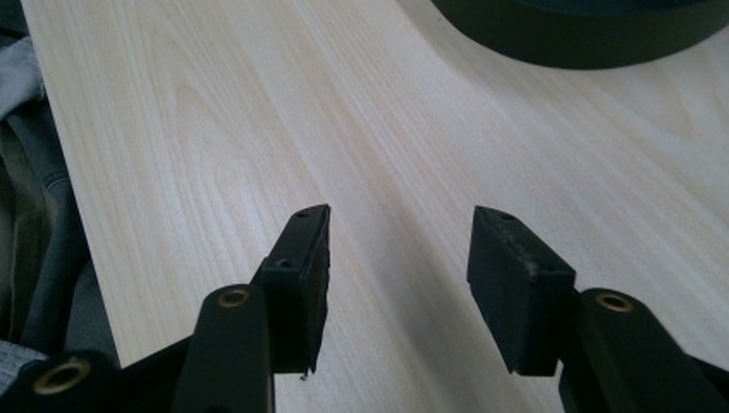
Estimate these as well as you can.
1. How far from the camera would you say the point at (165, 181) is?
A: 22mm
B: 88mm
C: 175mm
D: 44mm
C
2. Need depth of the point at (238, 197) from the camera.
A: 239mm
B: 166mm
B
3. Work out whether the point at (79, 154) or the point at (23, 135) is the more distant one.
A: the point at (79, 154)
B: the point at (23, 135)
B
